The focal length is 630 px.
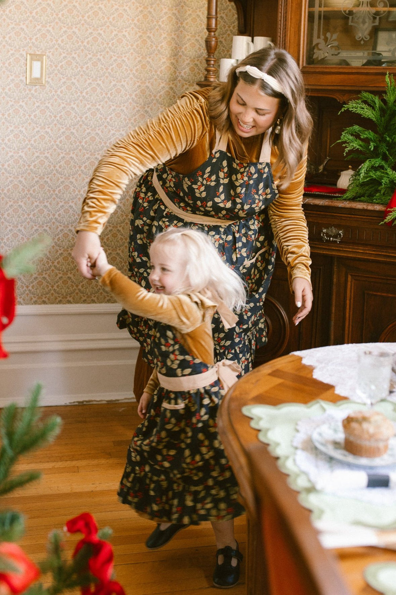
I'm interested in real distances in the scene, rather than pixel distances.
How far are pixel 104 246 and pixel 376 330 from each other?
4.11ft

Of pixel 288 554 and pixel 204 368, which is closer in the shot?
pixel 288 554

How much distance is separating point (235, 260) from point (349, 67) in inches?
35.9

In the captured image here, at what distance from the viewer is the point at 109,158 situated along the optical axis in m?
1.79

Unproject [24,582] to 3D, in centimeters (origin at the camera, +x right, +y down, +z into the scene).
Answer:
(-16, 26, 57)

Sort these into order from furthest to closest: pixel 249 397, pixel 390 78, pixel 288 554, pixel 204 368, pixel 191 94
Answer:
pixel 390 78 > pixel 191 94 > pixel 204 368 > pixel 249 397 > pixel 288 554

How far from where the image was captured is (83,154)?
108 inches

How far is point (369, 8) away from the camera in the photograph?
7.85 ft

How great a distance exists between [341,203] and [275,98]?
0.64m

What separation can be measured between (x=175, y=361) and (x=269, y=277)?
720 mm

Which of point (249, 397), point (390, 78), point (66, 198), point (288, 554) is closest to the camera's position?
point (288, 554)

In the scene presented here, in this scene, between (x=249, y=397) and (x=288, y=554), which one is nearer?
(x=288, y=554)

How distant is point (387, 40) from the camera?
2361 mm

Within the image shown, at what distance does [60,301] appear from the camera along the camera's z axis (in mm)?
2869

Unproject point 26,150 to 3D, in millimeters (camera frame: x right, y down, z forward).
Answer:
(-728, -625, 2684)

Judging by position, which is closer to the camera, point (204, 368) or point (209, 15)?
point (204, 368)

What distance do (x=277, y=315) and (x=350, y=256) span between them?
41 centimetres

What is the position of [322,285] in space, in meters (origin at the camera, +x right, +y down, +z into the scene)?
(0.48, -0.05, 2.45)

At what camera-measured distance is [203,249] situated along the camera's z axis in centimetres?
162

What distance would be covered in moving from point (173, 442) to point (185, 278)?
0.43 m

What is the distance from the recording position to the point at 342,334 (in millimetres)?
2432

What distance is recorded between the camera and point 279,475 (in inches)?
33.9

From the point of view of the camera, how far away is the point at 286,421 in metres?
1.03
